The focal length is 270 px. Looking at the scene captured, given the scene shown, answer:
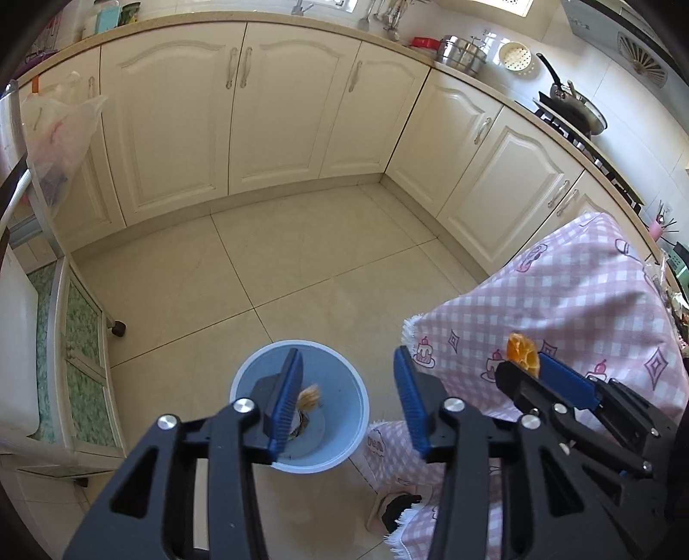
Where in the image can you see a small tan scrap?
[309, 396]

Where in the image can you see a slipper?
(387, 510)

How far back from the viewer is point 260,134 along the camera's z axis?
31.18 inches

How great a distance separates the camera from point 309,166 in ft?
3.48

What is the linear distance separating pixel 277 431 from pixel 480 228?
1.20 m

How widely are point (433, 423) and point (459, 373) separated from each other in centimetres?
32.0

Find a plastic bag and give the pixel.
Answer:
[61, 129]

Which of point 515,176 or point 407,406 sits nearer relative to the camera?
point 407,406

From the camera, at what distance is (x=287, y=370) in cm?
10.2

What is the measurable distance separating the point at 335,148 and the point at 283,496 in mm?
1263

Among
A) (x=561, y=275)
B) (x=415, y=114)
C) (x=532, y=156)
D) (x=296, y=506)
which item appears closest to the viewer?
(x=561, y=275)

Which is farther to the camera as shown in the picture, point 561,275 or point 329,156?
point 329,156

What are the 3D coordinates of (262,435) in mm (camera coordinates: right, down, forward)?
(-25, 44, 67)

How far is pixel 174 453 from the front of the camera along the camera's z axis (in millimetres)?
51

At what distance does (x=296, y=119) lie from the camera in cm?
82.3

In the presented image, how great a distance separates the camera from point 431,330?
41.1 cm

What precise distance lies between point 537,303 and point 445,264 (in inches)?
38.29

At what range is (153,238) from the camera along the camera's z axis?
0.80 m

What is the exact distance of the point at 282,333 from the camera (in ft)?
2.52

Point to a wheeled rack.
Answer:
(82, 344)

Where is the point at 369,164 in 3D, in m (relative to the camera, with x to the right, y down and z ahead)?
(0.116, -0.632, 1.256)

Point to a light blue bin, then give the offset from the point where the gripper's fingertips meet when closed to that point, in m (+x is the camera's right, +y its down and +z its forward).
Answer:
[344, 387], offset (-0.004, 0.166, 0.376)
